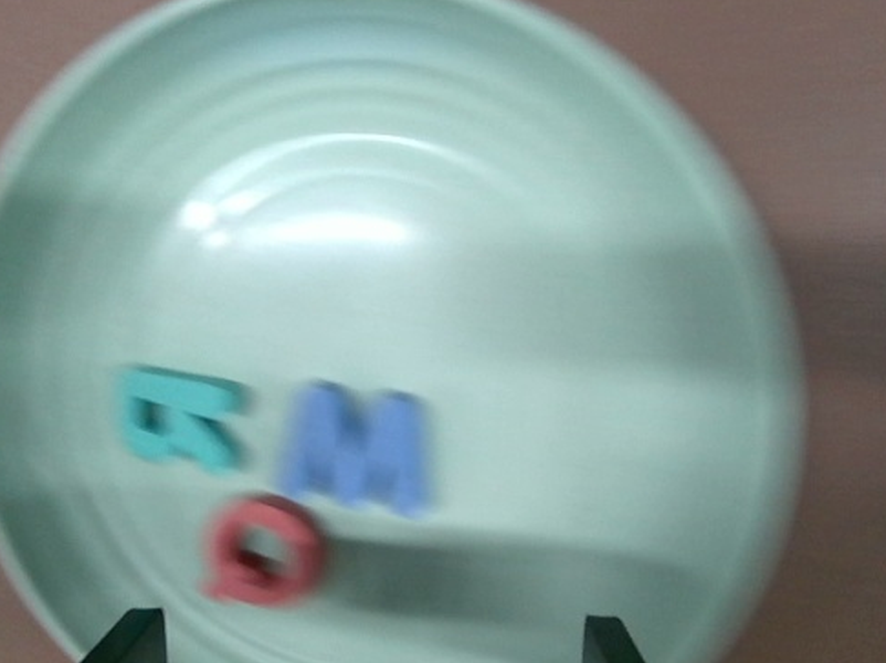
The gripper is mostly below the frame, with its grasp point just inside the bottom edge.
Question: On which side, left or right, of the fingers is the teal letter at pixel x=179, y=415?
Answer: left

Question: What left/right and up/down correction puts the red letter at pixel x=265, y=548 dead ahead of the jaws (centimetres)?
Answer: left 3.3, then up 1.2

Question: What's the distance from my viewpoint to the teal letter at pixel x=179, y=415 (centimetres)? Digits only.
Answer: 19.0

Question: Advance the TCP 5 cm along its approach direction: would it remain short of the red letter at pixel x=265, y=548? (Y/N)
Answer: N

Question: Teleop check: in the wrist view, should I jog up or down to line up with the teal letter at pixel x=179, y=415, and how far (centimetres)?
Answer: up 5.1

